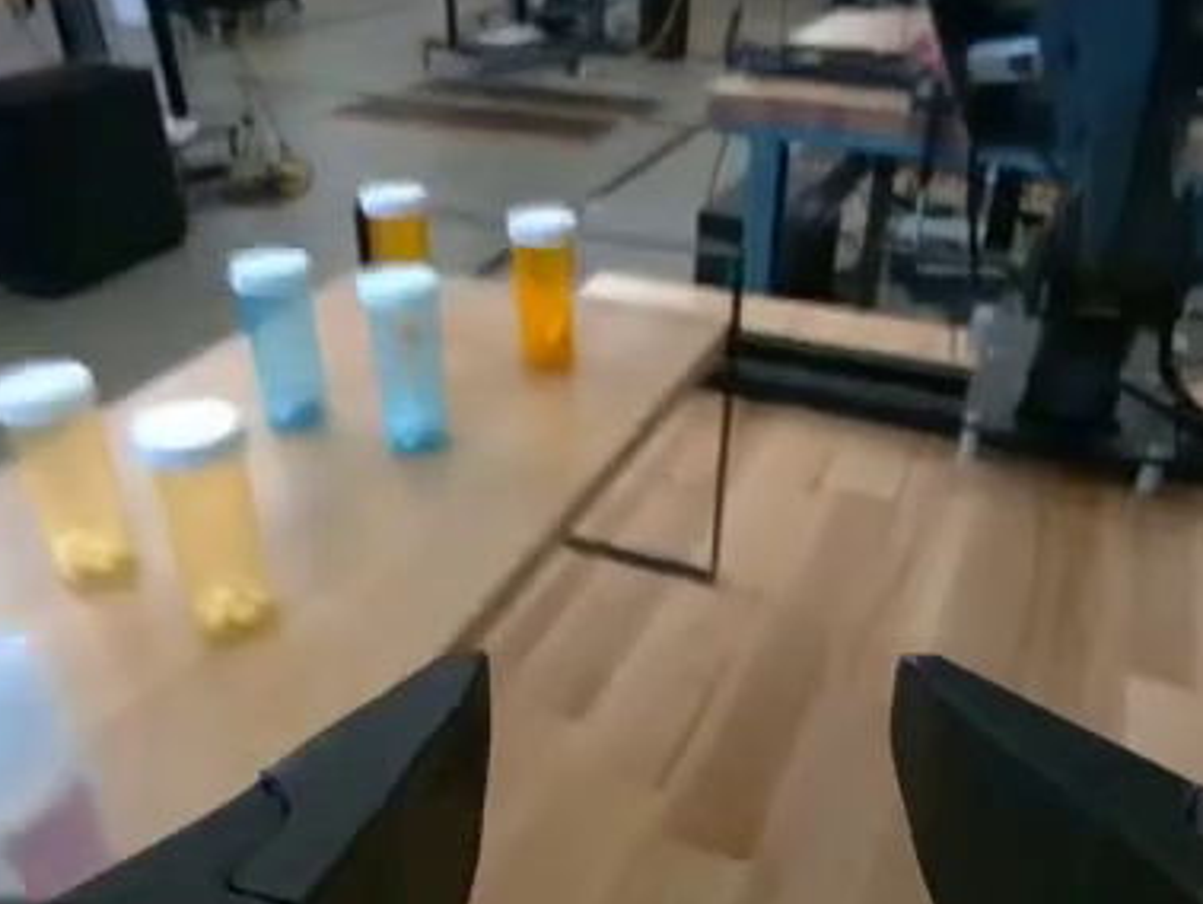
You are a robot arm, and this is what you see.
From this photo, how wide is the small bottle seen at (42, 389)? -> 24 mm.
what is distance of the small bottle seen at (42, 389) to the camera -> 278 mm.
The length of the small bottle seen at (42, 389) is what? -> 68 mm.
